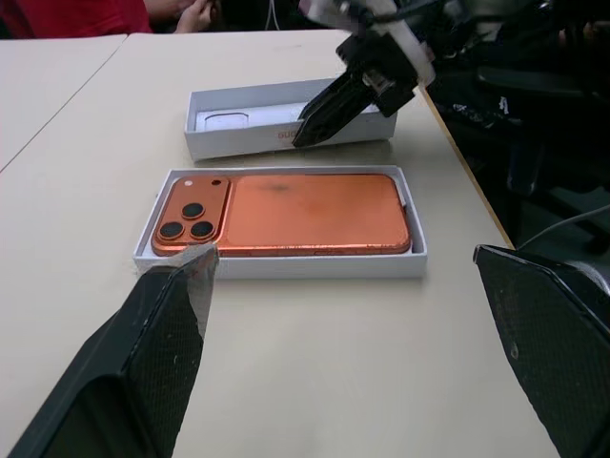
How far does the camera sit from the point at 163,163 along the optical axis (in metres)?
0.342

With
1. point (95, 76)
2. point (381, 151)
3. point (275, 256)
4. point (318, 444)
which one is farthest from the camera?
point (95, 76)

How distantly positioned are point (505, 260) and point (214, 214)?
0.211 m

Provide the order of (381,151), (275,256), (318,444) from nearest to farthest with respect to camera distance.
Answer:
(318,444), (275,256), (381,151)

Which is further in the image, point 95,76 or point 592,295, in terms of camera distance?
point 95,76

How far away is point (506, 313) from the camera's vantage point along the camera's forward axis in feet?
0.284

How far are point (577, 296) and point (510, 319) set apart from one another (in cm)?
2.0

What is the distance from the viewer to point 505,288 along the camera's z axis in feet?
0.286

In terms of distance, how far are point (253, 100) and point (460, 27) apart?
22.7 cm

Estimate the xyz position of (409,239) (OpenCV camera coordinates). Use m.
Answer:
(0.070, 0.005, 0.251)

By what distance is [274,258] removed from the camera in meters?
0.239

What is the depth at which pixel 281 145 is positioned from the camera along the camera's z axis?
34.0 centimetres

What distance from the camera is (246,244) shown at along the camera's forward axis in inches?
9.71

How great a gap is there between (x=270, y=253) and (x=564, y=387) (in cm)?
19.1

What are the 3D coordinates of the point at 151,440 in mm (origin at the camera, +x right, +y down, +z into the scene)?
(-26, 35, 63)

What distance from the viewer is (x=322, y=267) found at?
0.786 feet

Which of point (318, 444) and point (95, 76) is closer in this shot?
point (318, 444)

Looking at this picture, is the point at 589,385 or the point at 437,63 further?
the point at 437,63

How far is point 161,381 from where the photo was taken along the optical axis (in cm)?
6.6

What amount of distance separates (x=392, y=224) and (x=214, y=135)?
177 mm

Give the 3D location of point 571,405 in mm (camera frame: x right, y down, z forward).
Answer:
(47, 31, 65)

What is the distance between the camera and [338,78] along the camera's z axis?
30.2cm
